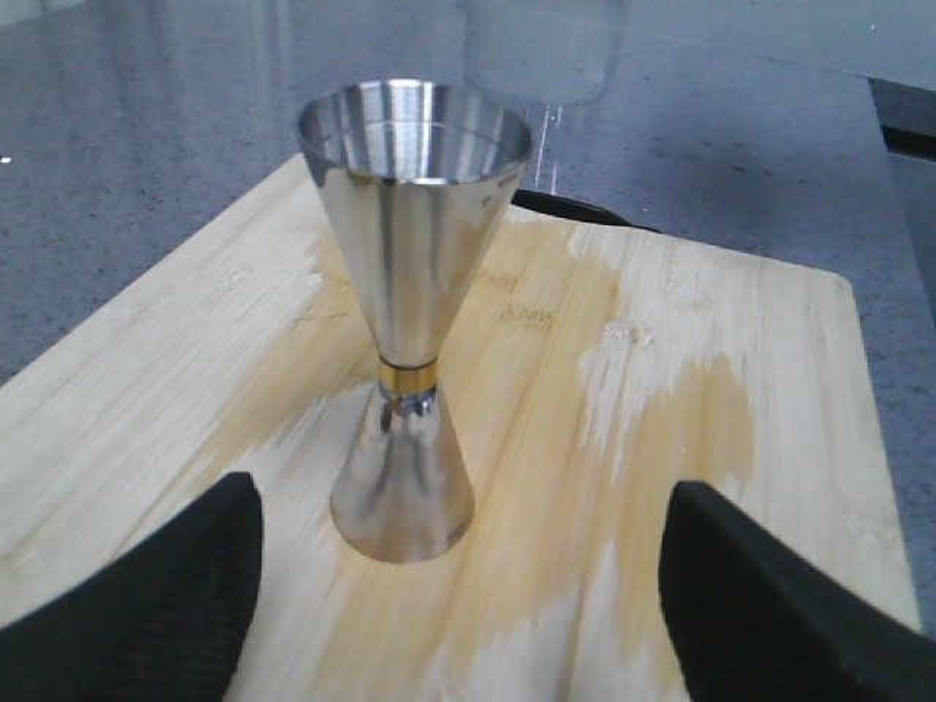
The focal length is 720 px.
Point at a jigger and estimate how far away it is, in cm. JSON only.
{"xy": [407, 323], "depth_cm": 15.3}
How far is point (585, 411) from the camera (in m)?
0.248
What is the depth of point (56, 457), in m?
0.211
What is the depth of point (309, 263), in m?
0.302
